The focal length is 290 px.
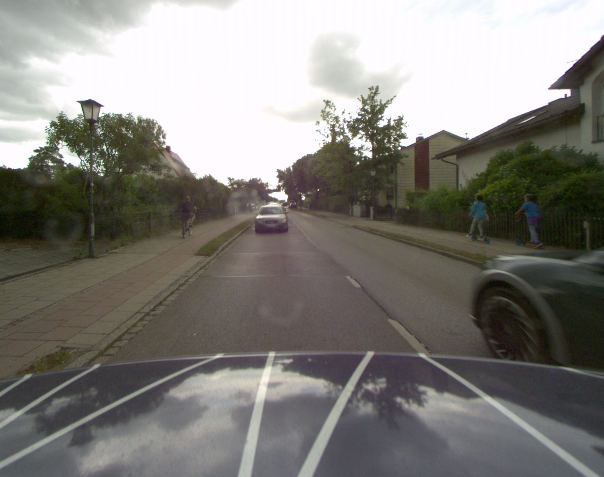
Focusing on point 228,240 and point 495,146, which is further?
point 495,146

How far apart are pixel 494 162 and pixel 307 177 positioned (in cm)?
4498

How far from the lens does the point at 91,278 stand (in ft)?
19.8

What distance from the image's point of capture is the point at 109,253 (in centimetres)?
833

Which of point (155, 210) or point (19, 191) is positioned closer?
point (19, 191)

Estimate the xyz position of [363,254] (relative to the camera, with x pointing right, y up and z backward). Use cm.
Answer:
(189, -45, -962)

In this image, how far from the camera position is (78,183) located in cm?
1101

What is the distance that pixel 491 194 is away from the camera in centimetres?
1118

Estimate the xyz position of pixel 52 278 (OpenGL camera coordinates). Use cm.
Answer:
(-546, -88, -596)

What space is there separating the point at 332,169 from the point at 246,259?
71.4ft

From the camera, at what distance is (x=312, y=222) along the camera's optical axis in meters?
24.5

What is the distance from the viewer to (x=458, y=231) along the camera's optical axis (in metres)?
13.4

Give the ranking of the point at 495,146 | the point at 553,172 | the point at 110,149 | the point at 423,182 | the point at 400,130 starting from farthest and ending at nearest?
the point at 423,182 → the point at 400,130 → the point at 495,146 → the point at 553,172 → the point at 110,149

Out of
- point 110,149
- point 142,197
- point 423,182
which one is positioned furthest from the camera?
point 423,182

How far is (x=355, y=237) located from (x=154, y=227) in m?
9.19

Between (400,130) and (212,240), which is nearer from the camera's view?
(212,240)

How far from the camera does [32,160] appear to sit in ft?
122

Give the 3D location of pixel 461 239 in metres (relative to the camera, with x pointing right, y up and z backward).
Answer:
(6.05, 0.02, -12.04)

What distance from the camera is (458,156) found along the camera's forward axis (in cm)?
2070

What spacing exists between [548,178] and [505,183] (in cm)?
168

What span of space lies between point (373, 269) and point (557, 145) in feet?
40.1

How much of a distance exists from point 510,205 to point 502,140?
7494 mm

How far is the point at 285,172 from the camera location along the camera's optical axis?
2754 inches
